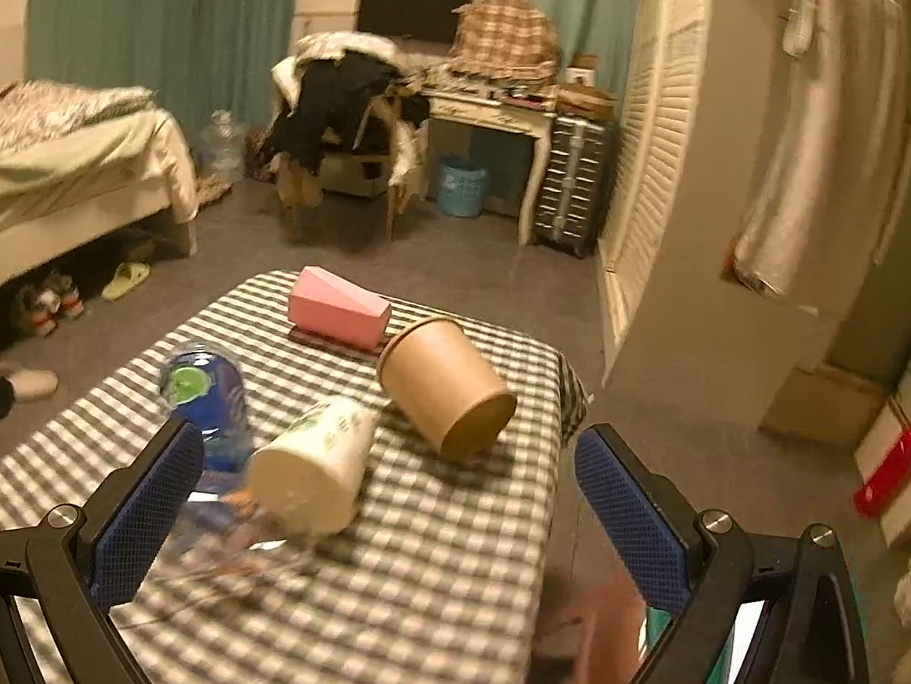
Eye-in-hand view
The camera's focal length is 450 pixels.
**Versus the brown paper cup, is the blue-labelled plastic bottle further right or further left in the image?**
left

**What is the camera-frame offset (left/right, up/down, forward/back) of the brown paper cup at 446,390 relative to the pink box at 337,311? [cm] Use signs: + is right and up and forward.**
9.1, -5.1, -12.7

**Is the width of the pink box at 337,311 greater than 3.6cm? (yes/no)**
Yes

**For the blue-labelled plastic bottle to reach the pink box at 337,311, which depth direction relative to the camera is needed: farther or closer?**
farther

**Is the brown paper cup too wide for fingers limited to a 3cm opening? (yes/no)**
Yes

